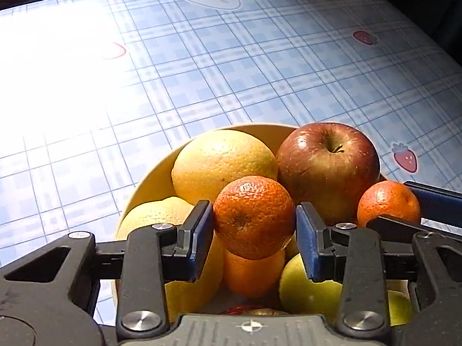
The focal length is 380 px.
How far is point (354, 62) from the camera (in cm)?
35.5
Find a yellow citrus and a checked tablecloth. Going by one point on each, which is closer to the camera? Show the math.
Yellow citrus: at (221, 164), depth ≈ 18.2 cm
Checked tablecloth: at (59, 101), depth ≈ 24.9 cm
Depths: 18.2 < 24.9
Closer: yellow citrus
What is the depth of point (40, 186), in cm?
20.5
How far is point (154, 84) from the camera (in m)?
0.28
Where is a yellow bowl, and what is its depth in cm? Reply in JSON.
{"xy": [140, 191], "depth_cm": 19.3}
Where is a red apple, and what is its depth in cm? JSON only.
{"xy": [328, 164], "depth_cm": 19.5}
